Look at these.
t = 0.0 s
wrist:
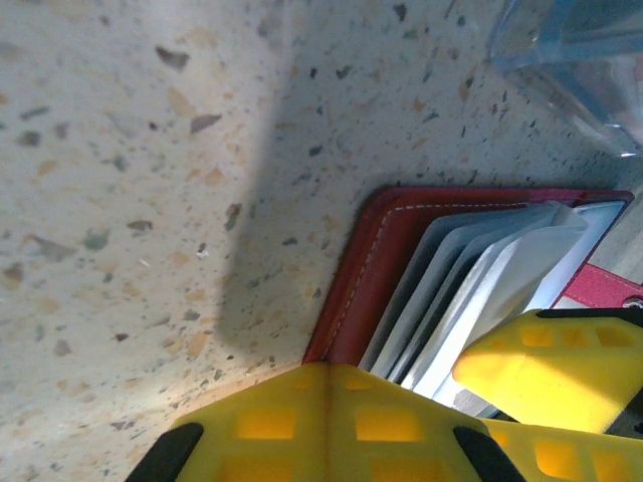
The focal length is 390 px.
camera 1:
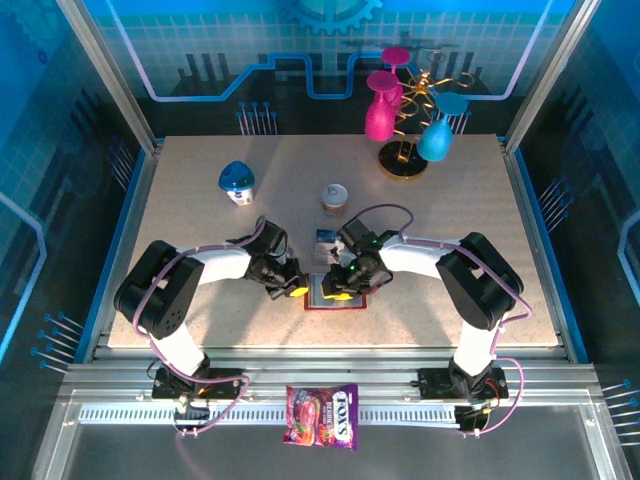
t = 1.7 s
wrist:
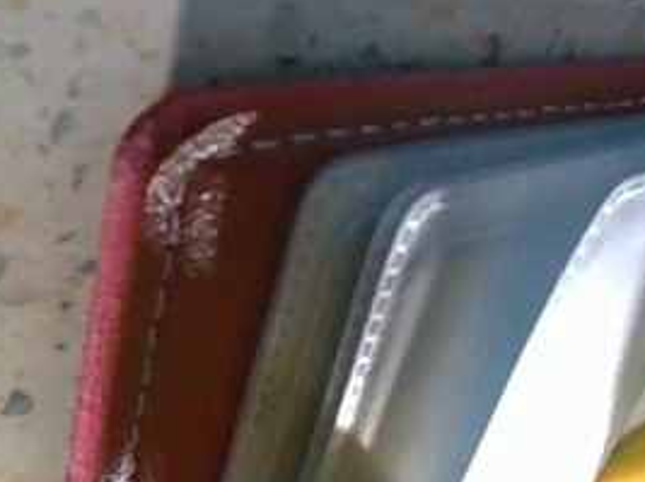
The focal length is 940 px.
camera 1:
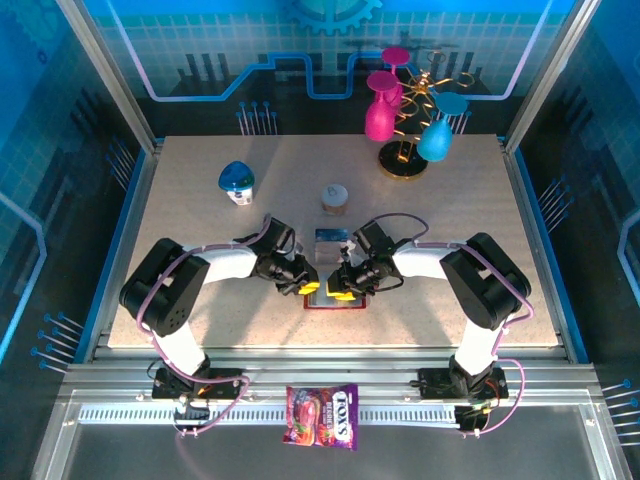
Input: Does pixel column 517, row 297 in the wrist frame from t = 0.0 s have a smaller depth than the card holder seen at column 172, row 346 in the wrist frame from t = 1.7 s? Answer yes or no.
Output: No
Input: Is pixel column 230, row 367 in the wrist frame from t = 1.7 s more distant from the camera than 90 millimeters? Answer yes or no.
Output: No
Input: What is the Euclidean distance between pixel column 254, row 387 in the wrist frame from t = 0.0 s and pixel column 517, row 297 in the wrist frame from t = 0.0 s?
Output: 102 millimeters
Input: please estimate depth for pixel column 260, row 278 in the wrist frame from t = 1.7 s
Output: 69 millimeters
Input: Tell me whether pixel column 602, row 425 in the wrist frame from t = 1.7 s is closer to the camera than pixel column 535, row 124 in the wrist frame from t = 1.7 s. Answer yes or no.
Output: No
